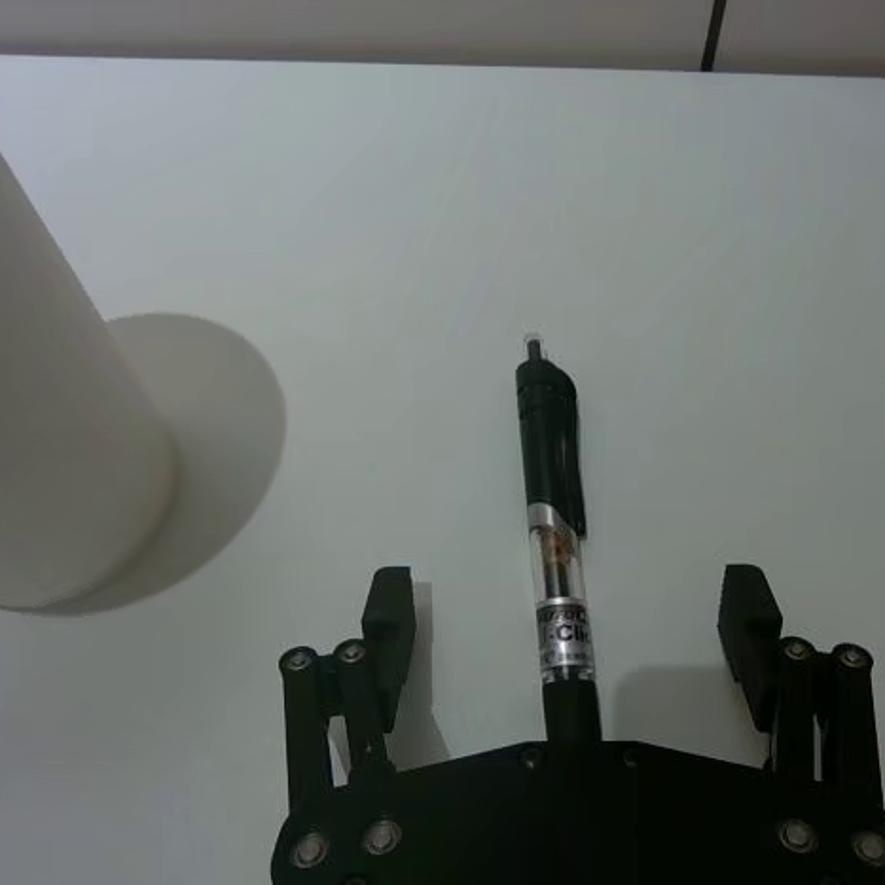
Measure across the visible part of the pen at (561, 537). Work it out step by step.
Actual size ~ 1.4 cm
Edges: (529, 539), (584, 536)
Size in pixels = sqrt((584 - 529)**2 + (539 - 536)**2) = 55 px
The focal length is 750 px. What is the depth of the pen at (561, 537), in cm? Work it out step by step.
Distance from the camera = focal length * actual size / size in pixels = 750 * 1.4 / 55 = 19.1 cm
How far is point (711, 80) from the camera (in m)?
0.288
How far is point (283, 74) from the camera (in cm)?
29.5
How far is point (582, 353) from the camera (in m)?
0.223
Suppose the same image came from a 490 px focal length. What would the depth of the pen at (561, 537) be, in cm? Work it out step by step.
Distance from the camera = focal length * actual size / size in pixels = 490 * 1.4 / 55 = 12.5 cm
